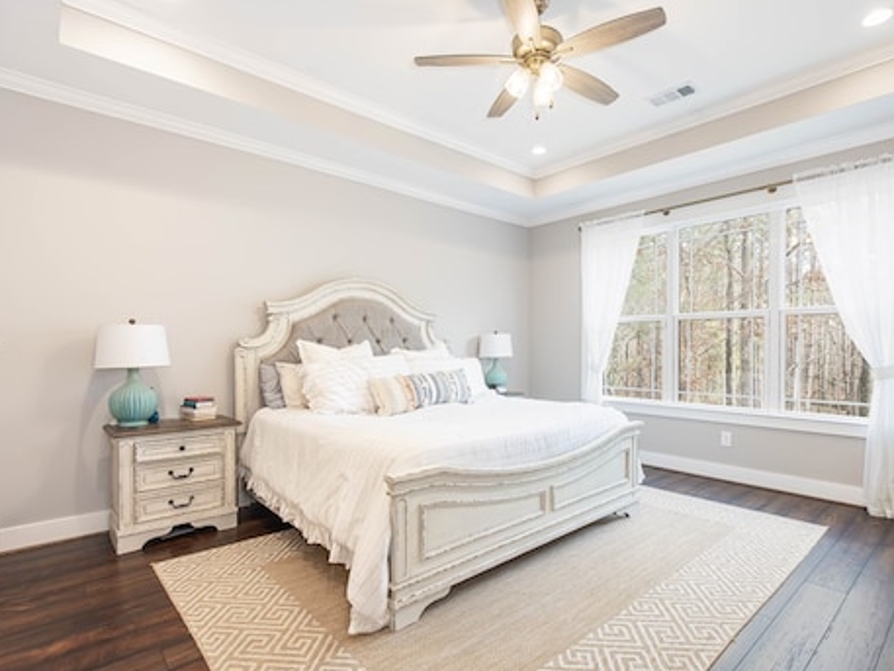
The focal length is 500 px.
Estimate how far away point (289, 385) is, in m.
3.525
